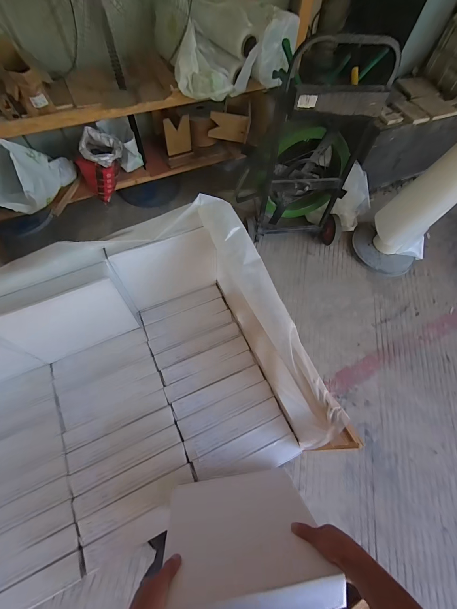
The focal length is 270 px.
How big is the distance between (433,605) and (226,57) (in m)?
2.577

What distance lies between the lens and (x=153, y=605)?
0.419 m

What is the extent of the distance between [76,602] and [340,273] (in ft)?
6.613

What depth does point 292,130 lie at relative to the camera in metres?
1.422

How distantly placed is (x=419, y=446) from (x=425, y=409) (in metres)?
0.183

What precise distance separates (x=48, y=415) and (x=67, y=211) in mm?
1479

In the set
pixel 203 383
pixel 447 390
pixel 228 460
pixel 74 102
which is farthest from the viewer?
pixel 447 390

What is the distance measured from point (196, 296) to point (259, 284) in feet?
1.358

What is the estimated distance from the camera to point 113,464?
2.565ft

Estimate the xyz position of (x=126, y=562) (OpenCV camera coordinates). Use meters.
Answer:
(-0.403, 1.024, 1.050)

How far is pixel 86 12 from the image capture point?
1163mm

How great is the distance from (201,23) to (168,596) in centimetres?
199.1

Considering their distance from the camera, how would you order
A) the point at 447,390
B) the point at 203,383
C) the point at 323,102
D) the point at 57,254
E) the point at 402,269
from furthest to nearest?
1. the point at 402,269
2. the point at 447,390
3. the point at 323,102
4. the point at 203,383
5. the point at 57,254

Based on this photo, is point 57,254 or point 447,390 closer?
point 57,254

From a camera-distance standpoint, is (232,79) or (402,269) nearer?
(232,79)

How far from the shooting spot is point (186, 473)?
0.771m

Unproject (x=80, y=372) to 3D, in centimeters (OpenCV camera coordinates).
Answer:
(-51.0, 23.5, 91.4)

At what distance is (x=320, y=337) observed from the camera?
55.22 inches

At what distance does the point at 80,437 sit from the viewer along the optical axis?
80.4 centimetres

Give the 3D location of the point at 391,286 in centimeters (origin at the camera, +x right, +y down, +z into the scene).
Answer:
(104.9, -11.8, 170.7)

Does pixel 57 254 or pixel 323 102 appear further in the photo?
pixel 323 102

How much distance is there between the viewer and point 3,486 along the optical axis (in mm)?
768

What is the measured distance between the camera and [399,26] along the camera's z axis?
1472mm
